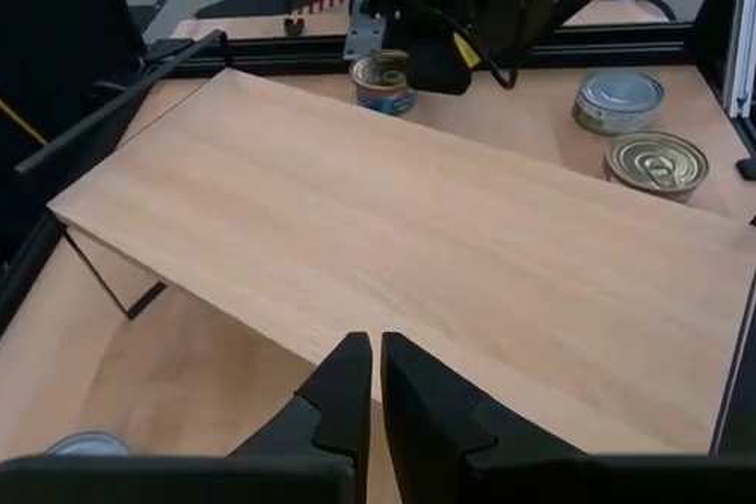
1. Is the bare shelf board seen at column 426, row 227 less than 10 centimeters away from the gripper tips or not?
No
